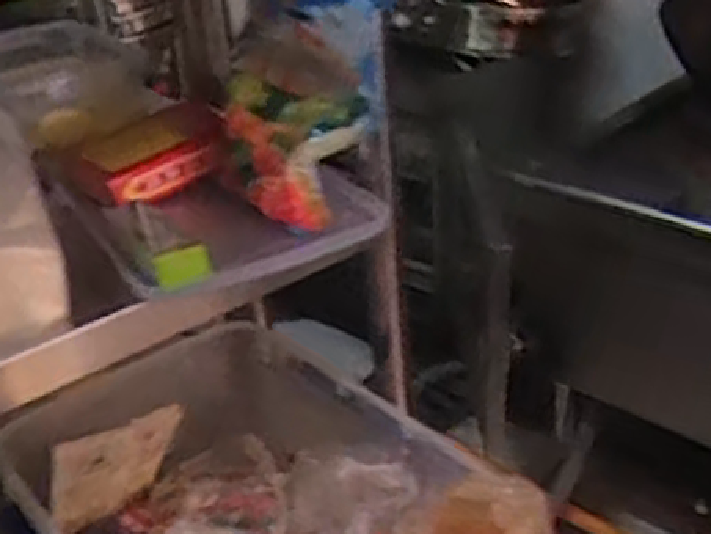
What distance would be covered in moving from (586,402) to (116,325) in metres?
1.116

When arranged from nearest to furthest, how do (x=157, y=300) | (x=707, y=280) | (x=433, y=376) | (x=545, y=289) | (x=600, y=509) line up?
1. (x=157, y=300)
2. (x=707, y=280)
3. (x=545, y=289)
4. (x=600, y=509)
5. (x=433, y=376)

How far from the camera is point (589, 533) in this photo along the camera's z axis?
5.904 feet

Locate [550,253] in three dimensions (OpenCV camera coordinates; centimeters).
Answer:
(29.8, -2.0, 154.2)

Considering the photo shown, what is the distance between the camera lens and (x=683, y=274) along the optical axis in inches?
57.92

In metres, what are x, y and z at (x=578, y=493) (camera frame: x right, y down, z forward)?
(0.418, 0.425, 1.887)

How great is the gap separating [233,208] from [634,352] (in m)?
0.902

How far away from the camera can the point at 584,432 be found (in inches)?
70.14

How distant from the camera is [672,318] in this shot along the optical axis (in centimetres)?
150.7

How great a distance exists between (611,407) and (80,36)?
103.5 centimetres

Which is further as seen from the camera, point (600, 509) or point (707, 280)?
point (600, 509)

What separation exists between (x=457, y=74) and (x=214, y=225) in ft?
4.242

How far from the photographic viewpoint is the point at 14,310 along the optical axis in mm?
725

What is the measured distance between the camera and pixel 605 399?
1.676m

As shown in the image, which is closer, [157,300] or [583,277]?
[157,300]

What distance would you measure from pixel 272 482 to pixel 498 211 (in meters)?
0.774

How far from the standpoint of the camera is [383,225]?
32.81 inches

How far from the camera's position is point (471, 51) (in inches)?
80.50

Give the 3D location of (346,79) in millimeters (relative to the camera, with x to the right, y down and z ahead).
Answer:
(-8, -152, 811)

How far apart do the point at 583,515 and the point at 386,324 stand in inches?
39.83

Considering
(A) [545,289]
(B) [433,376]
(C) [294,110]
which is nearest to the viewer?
(C) [294,110]

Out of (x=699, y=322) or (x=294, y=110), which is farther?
(x=699, y=322)

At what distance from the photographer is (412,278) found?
229.5cm
